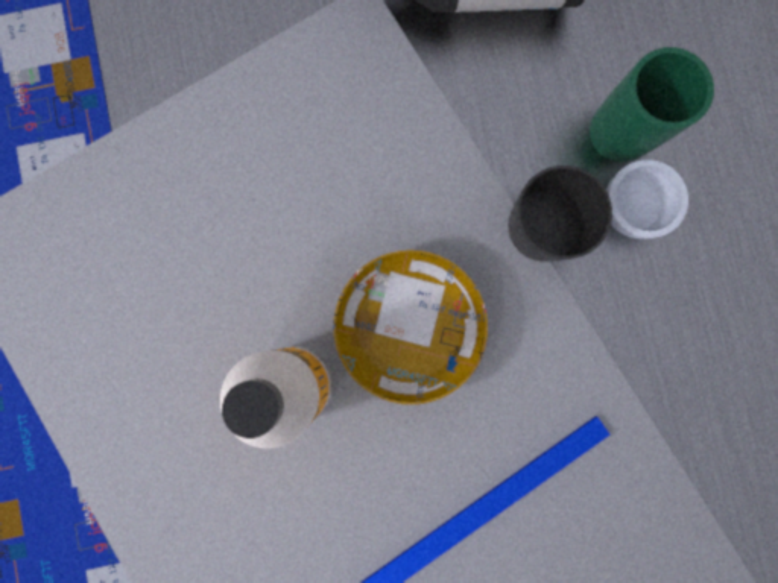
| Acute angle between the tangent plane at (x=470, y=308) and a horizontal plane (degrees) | 52° |
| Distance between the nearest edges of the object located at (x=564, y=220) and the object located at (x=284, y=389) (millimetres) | 168 mm |
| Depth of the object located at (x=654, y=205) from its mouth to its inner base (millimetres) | 22 mm |
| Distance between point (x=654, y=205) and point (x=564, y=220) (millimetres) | 73 mm |
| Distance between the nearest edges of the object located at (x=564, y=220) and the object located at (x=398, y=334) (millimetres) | 45 mm |
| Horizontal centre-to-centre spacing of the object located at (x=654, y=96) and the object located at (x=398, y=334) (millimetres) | 232 mm |
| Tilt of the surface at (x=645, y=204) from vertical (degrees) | 90° |
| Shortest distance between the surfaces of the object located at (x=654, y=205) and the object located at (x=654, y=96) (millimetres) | 6 mm |
